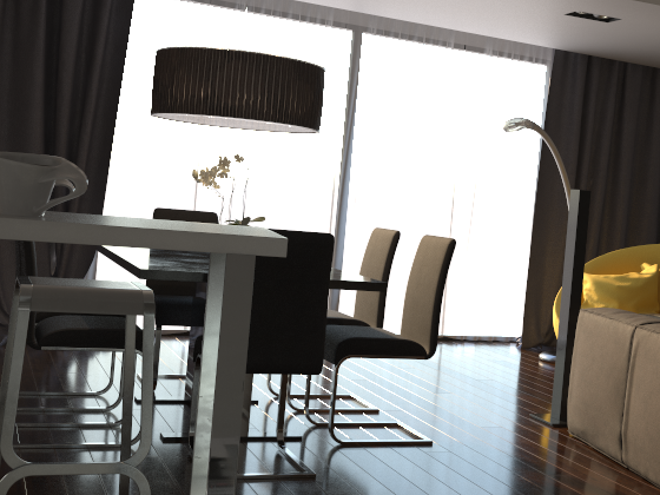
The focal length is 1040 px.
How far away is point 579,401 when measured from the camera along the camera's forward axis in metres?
5.02

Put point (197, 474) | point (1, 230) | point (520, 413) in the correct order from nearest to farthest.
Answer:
point (1, 230) < point (197, 474) < point (520, 413)

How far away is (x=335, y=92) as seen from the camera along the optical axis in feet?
26.6

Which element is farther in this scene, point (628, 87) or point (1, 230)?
point (628, 87)

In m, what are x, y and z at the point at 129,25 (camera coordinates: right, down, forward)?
(-1.37, -1.53, 7.25)

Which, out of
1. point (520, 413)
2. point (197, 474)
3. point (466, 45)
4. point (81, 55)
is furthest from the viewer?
point (466, 45)

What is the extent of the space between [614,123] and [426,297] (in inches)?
184

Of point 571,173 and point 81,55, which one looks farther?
point 571,173

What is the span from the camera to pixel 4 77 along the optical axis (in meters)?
7.04

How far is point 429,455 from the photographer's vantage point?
4621 millimetres

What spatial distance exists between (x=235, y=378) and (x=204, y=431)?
673mm

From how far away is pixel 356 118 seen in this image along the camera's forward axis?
324 inches

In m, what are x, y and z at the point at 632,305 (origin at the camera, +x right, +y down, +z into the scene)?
(2.09, 0.41, 7.03)

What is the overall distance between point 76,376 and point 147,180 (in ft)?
6.86

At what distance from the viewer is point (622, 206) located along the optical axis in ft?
29.1

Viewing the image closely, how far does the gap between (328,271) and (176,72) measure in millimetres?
1272

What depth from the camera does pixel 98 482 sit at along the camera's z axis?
12.7 feet

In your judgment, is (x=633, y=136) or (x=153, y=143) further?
(x=633, y=136)

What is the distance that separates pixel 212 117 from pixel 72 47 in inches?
113

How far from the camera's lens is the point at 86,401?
528 centimetres

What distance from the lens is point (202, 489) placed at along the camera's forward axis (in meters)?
2.85

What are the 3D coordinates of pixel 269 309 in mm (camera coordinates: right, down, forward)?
(-228, 236, 4018)

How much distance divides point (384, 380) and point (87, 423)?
2.29 metres
